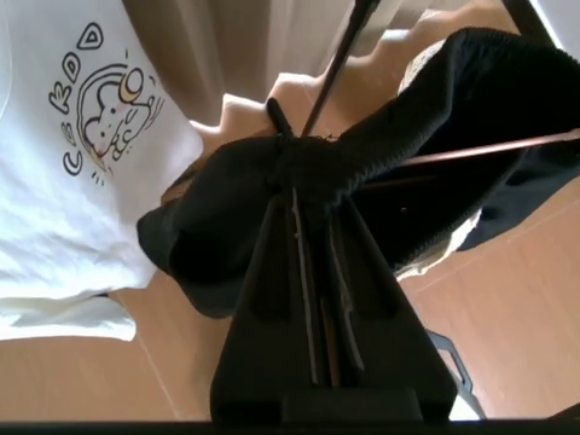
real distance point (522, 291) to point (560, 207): 33 cm
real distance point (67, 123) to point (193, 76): 47 cm
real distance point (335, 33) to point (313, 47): 10 cm
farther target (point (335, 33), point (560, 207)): Point (560, 207)
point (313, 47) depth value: 114 cm
